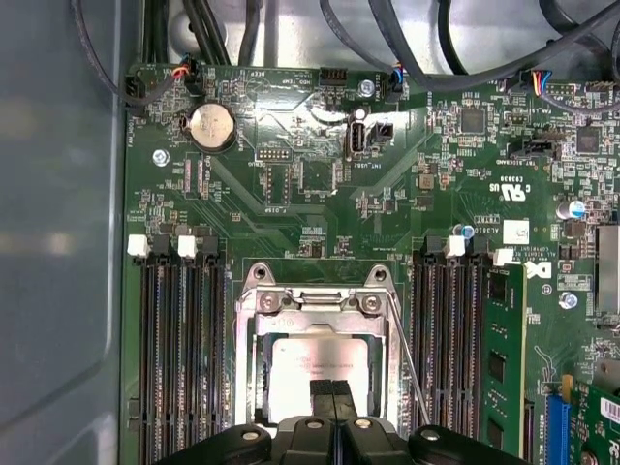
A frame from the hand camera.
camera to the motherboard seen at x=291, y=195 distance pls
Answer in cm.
Looking through the camera, the motherboard seen at x=291, y=195 is about 17.9 cm away.
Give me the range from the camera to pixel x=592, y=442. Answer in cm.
The estimated depth of pixel x=592, y=442 from the camera is 16.1 cm.
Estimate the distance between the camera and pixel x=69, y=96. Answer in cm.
The distance between the camera and pixel x=69, y=96 comes out to 13.6 cm.
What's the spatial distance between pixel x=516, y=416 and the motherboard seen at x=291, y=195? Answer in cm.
Going straight from pixel x=516, y=416 to the motherboard seen at x=291, y=195 covers 13.1 cm.
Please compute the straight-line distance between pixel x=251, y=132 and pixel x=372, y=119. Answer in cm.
Taking depth into account, pixel x=251, y=132 and pixel x=372, y=119 are 5.7 cm apart.
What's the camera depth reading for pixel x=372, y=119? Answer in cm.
From the viewpoint of this photo, pixel x=372, y=119 is 18.1 cm away.
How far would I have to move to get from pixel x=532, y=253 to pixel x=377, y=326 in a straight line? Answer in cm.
The segment joining pixel x=532, y=253 and pixel x=377, y=326 has a length of 8.4 cm.
